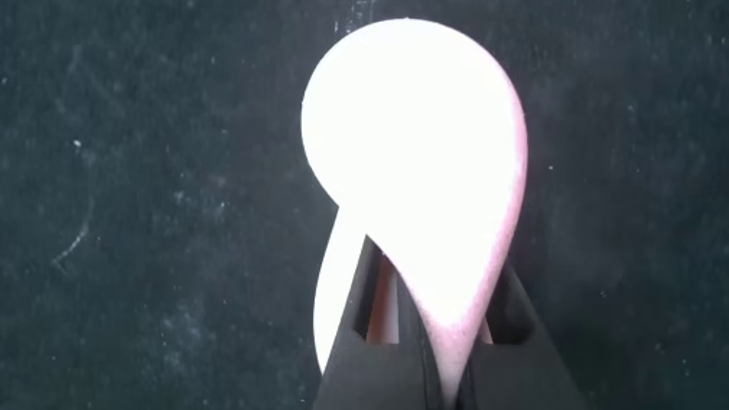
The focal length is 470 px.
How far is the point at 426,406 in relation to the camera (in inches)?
3.21

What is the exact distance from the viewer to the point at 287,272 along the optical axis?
0.460 feet

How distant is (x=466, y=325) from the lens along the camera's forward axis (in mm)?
93

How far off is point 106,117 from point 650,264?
0.532 feet

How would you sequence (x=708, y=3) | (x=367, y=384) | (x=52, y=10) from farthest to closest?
1. (x=52, y=10)
2. (x=708, y=3)
3. (x=367, y=384)

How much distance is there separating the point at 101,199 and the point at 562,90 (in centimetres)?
13.7

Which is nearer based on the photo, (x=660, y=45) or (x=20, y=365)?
(x=660, y=45)

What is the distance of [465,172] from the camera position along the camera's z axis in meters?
0.10

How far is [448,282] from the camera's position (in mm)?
94

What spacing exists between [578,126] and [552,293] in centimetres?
4.8

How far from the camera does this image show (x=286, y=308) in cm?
14.2

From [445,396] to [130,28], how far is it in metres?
0.13

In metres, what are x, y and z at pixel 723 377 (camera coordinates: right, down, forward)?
(0.105, 0.050, 0.129)

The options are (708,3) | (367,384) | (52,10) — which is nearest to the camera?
(367,384)

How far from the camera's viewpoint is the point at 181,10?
133 millimetres

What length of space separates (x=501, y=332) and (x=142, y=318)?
0.362 feet

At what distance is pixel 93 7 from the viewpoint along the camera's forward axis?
0.447 feet

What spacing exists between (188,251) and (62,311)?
47 millimetres

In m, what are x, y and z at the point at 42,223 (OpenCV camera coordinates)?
(-0.098, 0.006, 0.147)

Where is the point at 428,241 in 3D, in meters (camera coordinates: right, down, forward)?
(0.014, 0.008, 0.098)

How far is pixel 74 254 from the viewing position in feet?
0.48

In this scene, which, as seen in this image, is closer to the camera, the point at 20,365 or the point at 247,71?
the point at 247,71

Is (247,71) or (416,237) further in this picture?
(247,71)
